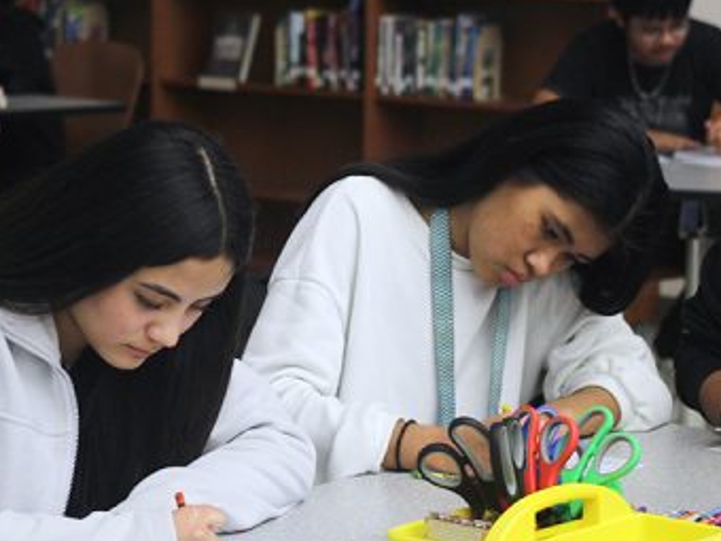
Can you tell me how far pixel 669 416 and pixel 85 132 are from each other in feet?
15.0

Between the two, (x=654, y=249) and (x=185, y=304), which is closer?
(x=185, y=304)

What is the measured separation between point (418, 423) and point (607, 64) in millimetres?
3373

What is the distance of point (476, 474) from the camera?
1800 millimetres

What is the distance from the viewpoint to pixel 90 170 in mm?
1939

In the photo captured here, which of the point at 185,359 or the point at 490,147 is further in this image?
the point at 490,147

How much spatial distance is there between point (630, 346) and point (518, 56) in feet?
13.8

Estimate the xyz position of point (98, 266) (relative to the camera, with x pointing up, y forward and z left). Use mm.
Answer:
(4, 1926, 266)

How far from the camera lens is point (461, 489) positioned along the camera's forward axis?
1.82 meters

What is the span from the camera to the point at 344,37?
6.78 m

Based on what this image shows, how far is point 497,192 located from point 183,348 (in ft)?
1.87

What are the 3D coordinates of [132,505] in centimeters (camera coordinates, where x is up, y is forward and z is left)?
(-24, 193, 23)

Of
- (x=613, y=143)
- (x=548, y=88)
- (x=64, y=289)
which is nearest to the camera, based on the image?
(x=64, y=289)

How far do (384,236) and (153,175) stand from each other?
0.65 metres

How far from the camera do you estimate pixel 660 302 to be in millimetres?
6454

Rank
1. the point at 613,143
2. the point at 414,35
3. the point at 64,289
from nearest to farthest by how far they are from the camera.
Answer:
the point at 64,289, the point at 613,143, the point at 414,35

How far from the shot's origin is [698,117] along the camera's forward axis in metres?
5.59

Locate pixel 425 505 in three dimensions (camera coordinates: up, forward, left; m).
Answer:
(-0.26, 2.05, -0.07)

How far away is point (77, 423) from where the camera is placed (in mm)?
2043

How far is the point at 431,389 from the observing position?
2567 mm

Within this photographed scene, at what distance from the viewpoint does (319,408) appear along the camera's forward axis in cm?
230

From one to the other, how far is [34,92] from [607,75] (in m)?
1.98

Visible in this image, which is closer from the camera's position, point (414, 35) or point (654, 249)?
point (654, 249)
